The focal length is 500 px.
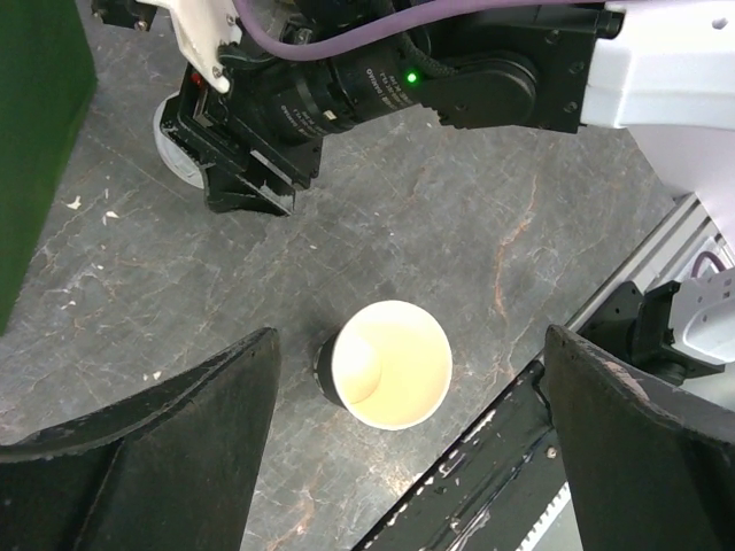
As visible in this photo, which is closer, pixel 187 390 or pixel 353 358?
pixel 187 390

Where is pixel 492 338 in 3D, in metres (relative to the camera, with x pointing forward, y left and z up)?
(0.500, -0.128, -0.064)

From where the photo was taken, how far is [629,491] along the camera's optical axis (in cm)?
8.5

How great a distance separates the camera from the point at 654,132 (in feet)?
2.08

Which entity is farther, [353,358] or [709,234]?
[709,234]

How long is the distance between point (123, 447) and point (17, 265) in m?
0.35

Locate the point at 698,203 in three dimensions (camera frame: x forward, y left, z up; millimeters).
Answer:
(663, -473, 103)

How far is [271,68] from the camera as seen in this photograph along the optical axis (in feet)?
0.91

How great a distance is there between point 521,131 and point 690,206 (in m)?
0.29

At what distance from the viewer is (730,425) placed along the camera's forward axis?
71mm

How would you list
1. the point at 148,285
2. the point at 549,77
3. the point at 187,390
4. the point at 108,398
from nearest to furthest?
the point at 187,390
the point at 549,77
the point at 108,398
the point at 148,285

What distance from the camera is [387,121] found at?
509mm

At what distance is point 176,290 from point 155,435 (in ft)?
1.14

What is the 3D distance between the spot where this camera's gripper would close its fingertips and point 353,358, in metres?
0.29

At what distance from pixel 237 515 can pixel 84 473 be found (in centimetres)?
5.9

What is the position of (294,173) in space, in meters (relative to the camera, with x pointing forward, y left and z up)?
(0.319, 0.045, 0.064)

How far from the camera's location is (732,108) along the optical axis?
19.0cm

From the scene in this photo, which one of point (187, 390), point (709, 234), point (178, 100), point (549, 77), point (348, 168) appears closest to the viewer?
point (187, 390)

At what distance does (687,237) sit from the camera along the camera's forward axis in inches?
25.16

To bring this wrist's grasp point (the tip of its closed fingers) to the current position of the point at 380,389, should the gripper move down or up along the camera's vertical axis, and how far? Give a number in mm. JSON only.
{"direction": "down", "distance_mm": 80}

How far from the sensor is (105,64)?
0.43 meters

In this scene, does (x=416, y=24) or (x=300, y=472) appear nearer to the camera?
(x=416, y=24)

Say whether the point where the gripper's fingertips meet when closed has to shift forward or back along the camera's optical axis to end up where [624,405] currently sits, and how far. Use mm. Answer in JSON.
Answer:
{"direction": "back", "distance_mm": 62}

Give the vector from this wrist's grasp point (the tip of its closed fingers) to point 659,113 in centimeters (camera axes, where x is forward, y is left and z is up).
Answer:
(5.4, -11.4, 9.0)

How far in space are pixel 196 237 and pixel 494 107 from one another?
287mm

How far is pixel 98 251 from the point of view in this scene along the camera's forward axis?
395mm

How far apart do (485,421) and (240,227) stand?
0.958ft
